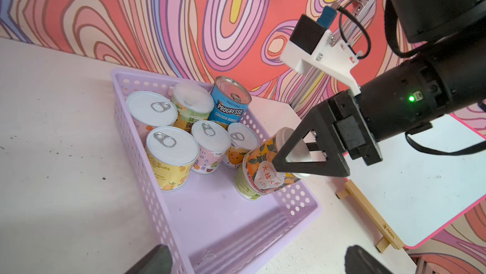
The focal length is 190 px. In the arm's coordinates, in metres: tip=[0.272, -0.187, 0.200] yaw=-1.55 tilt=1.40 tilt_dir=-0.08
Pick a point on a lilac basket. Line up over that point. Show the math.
Lilac basket: pixel (224, 233)
Spot straight below the gripper: below the picture
Error right in the picture ≈ 0.044 m
Error up in the picture ≈ 0.112 m
Picture right, in the arm's axes = (cos(yaw), sin(yaw)) = (cos(-1.55), sin(-1.55)) = (0.021, -1.000)
Picture up, in the arm's axes = (-sin(yaw), cos(yaw)) = (1.000, 0.021)
Move = error right * picture right + error up * picture up = 0.044 * (0.021, -1.000) + 0.112 * (1.000, 0.021) = (0.113, -0.042) m
Goal = tip + move = (0.272, -0.187) + (0.113, -0.042) = (0.385, -0.229) m
Length of the move = sqrt(0.113^2 + (-0.042)^2) = 0.121 m
Lined up before the move (within 0.02 m)? 0.121 >= 0.02, so no
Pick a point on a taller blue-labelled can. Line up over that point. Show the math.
Taller blue-labelled can: pixel (231, 96)
Spot straight below the gripper: below the picture
Error right in the picture ≈ -0.018 m
Error up in the picture ≈ 0.311 m
Picture right, in the arm's axes = (cos(yaw), sin(yaw)) = (cos(-1.55), sin(-1.55)) = (0.021, -1.000)
Picture up, in the arm's axes = (-sin(yaw), cos(yaw)) = (1.000, 0.021)
Move = error right * picture right + error up * picture up = -0.018 * (0.021, -1.000) + 0.311 * (1.000, 0.021) = (0.311, 0.025) m
Goal = tip + move = (0.272, -0.187) + (0.311, 0.025) = (0.583, -0.162) m
Length of the move = sqrt(0.311^2 + 0.025^2) = 0.312 m
Lined up before the move (within 0.02 m)? 0.312 >= 0.02, so no
